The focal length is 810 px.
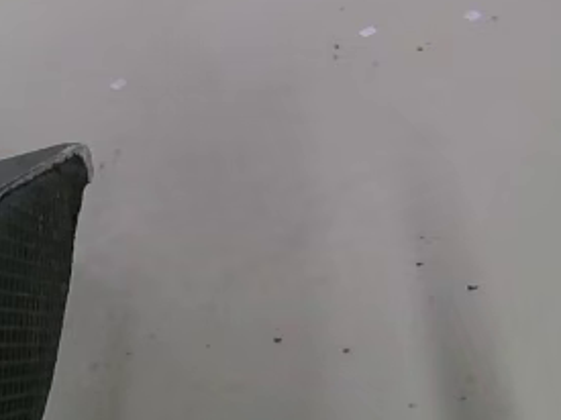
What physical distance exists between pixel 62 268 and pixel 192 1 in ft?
0.734

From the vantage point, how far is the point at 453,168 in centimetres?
21.4

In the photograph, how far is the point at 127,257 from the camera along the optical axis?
226 mm

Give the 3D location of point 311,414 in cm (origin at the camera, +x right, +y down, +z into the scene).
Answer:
(0.7, 4.5, 18.4)

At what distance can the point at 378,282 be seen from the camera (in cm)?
20.1

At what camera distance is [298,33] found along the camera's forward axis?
266 millimetres

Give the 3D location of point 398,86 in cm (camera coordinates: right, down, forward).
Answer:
(3.5, -3.7, 23.8)

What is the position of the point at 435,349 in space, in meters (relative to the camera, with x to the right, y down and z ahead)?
(0.035, 0.031, 0.186)

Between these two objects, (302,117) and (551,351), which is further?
(302,117)

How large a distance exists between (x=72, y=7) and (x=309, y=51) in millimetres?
115

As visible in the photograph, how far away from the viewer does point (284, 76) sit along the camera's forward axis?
10.03 inches

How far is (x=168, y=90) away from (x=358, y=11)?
0.069 m

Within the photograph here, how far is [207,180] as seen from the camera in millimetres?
236

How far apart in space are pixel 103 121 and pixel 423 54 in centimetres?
10.6

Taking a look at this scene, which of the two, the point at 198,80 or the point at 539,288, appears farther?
the point at 198,80

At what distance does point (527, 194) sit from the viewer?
20.3 cm

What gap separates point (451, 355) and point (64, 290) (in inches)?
4.48

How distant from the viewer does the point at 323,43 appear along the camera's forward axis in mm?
260

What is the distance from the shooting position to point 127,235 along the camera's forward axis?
0.757ft

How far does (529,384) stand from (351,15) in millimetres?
139

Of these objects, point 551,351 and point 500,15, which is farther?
point 500,15
